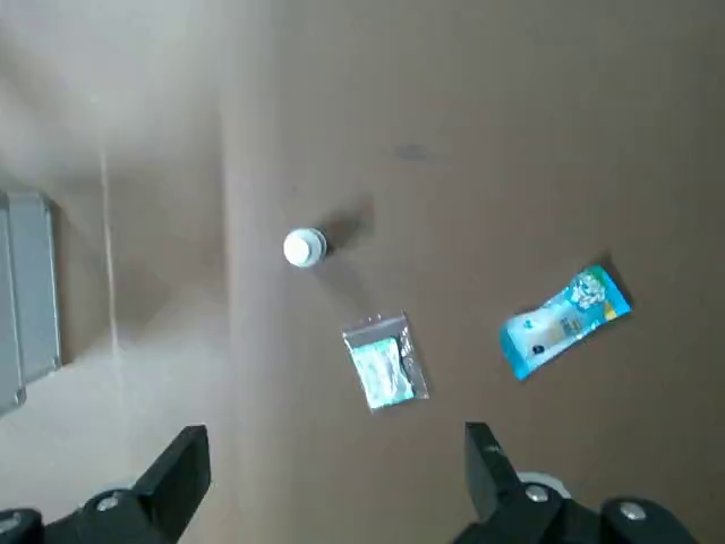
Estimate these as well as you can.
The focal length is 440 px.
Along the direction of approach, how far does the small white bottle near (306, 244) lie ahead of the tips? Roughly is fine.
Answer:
about 14 in
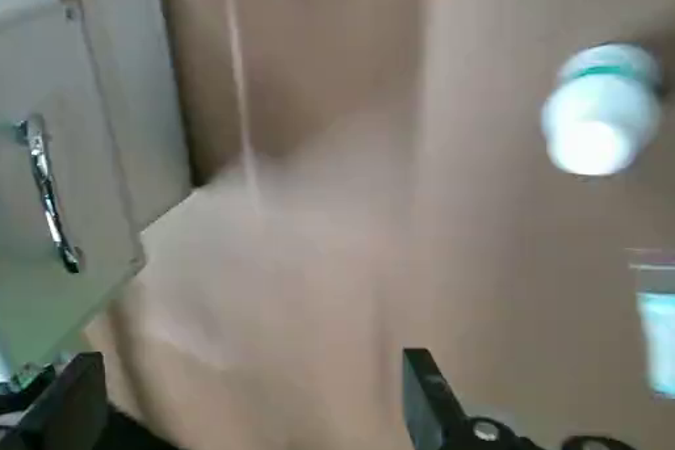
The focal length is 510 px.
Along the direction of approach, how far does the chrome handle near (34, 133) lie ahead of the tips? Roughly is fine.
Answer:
about 8 in
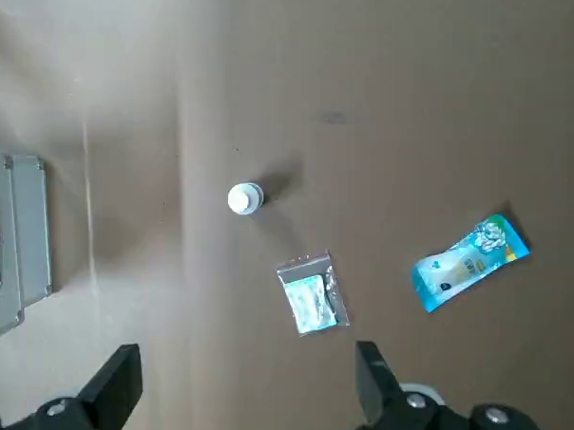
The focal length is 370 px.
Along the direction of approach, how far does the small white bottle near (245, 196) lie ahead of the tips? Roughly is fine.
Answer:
about 14 in
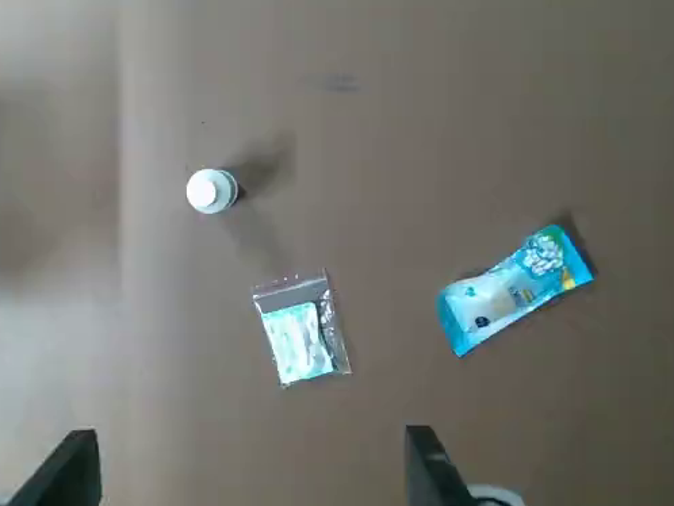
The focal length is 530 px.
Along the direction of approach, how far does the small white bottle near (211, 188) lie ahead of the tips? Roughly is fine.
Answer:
about 14 in
